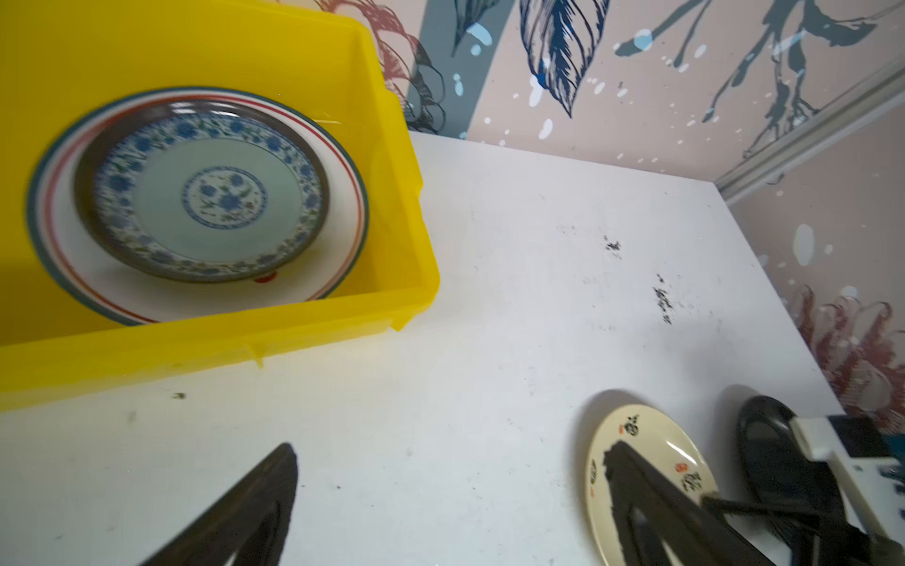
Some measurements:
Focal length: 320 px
Q: After exchanging the two side halves of this picture, would the left half contain the part of the white plate @ column 133, row 297?
A: no
Q: In a per-half count of items, which half's total, left or right, does the teal patterned plate @ column 202, row 195 add to?
A: left
Q: If the robot kept only the right half of the image, would the part of the plain yellow bin @ column 83, row 54 still be visible?
A: no
